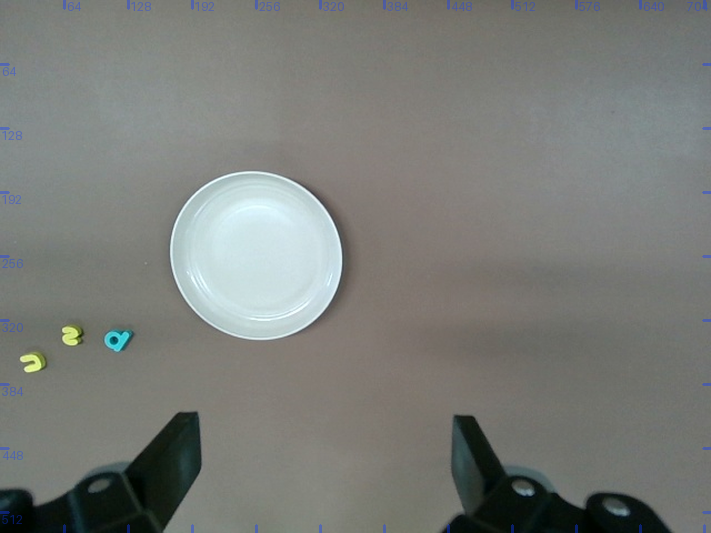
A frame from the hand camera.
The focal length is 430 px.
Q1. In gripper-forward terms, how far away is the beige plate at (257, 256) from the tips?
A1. I'd say 358mm.

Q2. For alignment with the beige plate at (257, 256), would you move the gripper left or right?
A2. Hmm, left.

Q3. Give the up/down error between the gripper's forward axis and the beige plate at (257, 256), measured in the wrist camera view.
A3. Jog 33mm up.

